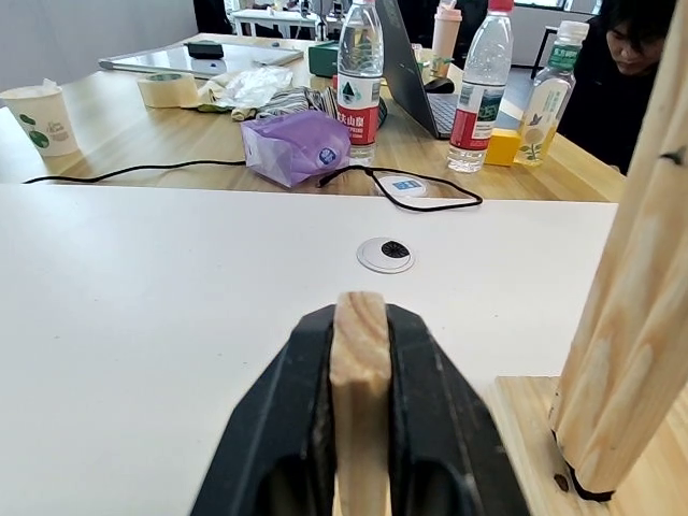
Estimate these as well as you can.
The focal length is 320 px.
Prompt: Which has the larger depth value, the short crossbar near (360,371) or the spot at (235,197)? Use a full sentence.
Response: Between the short crossbar near (360,371) and the spot at (235,197), the more distant from the lens is the spot at (235,197).

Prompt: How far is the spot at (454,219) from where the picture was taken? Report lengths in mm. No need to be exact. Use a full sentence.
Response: The camera's distance to the spot at (454,219) comes out to 386 millimetres.

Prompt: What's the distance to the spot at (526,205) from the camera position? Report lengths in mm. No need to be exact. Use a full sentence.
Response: The camera sees the spot at (526,205) at a depth of 419 millimetres.

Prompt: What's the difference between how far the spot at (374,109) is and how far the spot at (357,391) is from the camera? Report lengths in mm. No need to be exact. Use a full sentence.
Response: From the camera, the spot at (374,109) is more distant than the spot at (357,391) by 421 millimetres.

